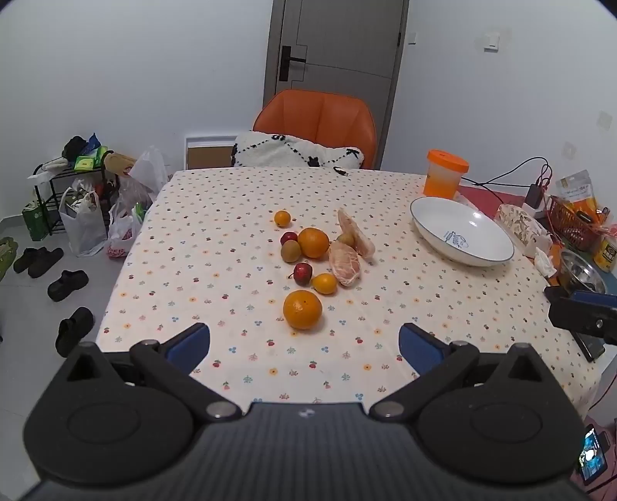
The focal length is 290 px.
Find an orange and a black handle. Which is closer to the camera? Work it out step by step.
Orange: at (300, 306), depth ≈ 27.9 cm
Black handle: at (285, 52), depth ≈ 143.5 cm
Compare the depths: 27.9 < 143.5
Answer: orange
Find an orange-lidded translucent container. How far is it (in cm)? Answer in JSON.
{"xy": [446, 167], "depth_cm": 56.0}
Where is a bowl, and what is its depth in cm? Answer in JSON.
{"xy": [459, 232], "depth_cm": 49.6}
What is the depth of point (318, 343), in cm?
27.9
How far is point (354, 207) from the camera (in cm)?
52.7
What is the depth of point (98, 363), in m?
0.067
